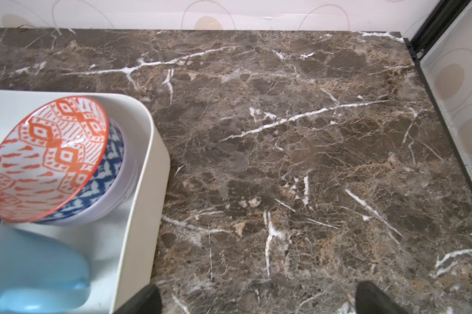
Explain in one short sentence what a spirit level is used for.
A spirit level is used to check whether a surface is perfectly horizontal or vertical.

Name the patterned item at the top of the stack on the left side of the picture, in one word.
Bowl

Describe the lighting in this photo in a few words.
Bright and fairly even.

Along the direction of approach, how far does the blue-patterned bowl near (104, 181) lie ahead of the tips (meters)? Just the number.
0.100

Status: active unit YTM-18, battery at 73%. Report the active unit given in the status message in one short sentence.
The active unit is YTM-18.

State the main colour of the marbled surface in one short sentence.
The marbled surface is mostly brown.

